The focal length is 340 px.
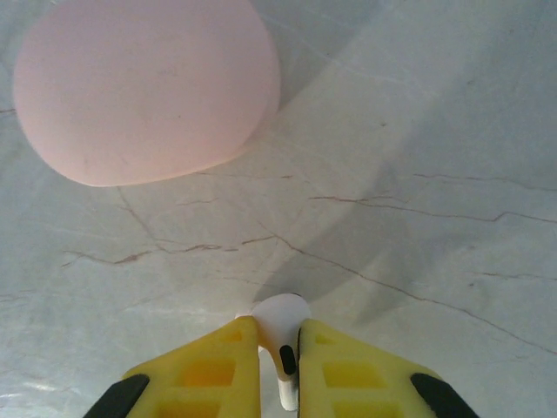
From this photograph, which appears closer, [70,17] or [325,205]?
[70,17]

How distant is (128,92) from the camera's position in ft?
0.231

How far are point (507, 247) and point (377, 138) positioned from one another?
46mm

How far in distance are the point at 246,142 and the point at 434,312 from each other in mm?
72

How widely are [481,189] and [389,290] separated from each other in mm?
37

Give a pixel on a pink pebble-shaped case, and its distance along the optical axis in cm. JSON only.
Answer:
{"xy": [144, 87], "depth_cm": 7.0}

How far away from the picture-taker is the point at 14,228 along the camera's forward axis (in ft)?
0.360

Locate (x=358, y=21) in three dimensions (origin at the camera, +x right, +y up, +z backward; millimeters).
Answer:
(21, 48, -86)

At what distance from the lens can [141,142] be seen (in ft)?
0.238

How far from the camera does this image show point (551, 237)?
0.090 m

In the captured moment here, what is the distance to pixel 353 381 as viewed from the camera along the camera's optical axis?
0.071 m

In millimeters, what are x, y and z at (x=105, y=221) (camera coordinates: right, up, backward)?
(-52, -4, -105)

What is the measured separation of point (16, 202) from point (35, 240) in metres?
0.013

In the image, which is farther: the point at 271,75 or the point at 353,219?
the point at 353,219

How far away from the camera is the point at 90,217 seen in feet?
0.346

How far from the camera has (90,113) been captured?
0.238ft

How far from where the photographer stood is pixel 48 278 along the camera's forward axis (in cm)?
11.2
